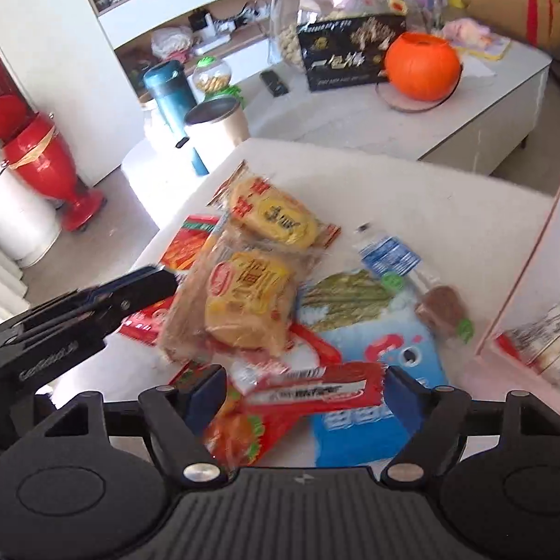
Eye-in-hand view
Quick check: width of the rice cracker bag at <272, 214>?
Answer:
A gripper closing on the rice cracker bag at <272, 214> needs an opening of about 1.7 in.
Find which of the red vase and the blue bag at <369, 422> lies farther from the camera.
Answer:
Of the red vase and the blue bag at <369, 422>, the more distant from the viewpoint is the red vase.
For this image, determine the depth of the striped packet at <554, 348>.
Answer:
The striped packet at <554, 348> sits 7.2 in from the camera.
